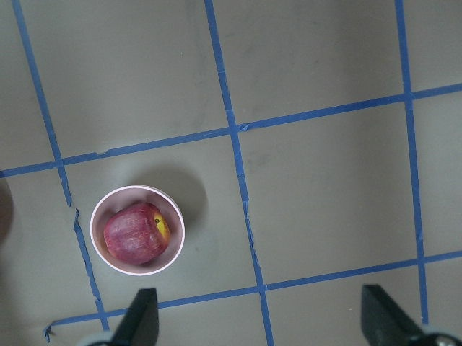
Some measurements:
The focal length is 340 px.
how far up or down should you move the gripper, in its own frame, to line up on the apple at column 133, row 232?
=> down by 1.7 inches
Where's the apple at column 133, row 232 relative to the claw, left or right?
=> left
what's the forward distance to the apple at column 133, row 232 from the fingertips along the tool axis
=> roughly 10.2 inches
